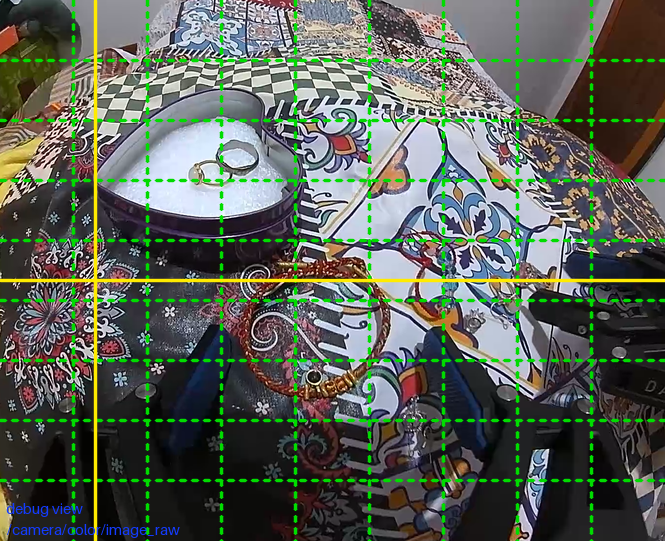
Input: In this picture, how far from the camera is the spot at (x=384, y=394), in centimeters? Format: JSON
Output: {"answer_cm": 11.3}
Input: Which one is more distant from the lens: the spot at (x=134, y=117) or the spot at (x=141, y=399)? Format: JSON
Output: {"answer": "spot at (x=134, y=117)"}
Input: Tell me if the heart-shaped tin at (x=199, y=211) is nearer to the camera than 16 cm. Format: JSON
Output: {"answer": true}
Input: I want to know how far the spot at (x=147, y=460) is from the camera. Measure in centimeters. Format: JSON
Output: {"answer_cm": 4.7}
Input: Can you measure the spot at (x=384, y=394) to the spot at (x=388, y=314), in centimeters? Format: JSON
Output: {"answer_cm": 3.5}
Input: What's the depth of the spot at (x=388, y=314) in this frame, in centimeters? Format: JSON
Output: {"answer_cm": 13.1}
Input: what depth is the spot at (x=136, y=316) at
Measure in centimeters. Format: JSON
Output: {"answer_cm": 10.9}
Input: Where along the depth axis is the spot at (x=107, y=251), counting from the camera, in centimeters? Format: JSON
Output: {"answer_cm": 12.2}
